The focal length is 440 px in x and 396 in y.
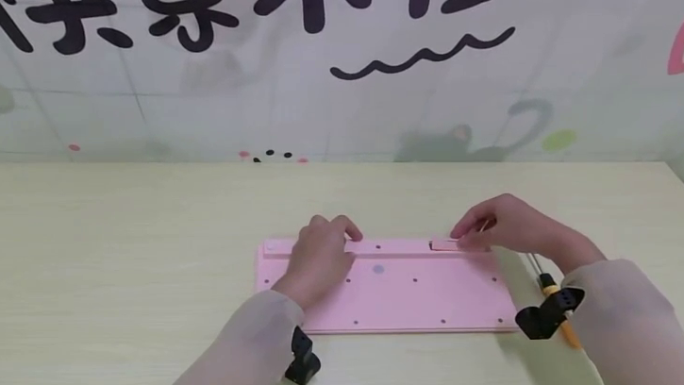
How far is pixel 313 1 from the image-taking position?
16.68 inches

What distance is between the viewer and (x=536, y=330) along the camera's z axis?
0.41 meters

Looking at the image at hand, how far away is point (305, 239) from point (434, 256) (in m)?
0.16

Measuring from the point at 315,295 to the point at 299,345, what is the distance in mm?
52

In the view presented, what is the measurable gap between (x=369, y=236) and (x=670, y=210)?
40.7 cm

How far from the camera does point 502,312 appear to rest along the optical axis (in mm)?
479

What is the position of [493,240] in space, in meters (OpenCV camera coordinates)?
(0.154, 0.055, 0.466)

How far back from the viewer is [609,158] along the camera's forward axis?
683 mm

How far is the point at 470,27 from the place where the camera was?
1.581 ft

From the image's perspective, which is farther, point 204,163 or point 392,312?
point 204,163

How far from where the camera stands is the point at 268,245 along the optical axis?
0.50 metres

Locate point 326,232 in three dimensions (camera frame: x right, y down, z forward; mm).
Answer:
(-17, 47, 456)

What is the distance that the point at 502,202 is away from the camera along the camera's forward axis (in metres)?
0.48

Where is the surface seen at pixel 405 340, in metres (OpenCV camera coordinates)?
(0.065, 0.171, 0.457)

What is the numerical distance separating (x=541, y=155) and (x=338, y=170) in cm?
29.4

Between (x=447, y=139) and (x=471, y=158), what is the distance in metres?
0.05

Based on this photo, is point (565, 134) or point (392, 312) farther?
point (565, 134)

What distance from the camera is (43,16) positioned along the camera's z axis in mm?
401

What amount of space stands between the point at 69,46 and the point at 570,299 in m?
0.54

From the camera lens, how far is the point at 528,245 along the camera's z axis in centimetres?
43.6
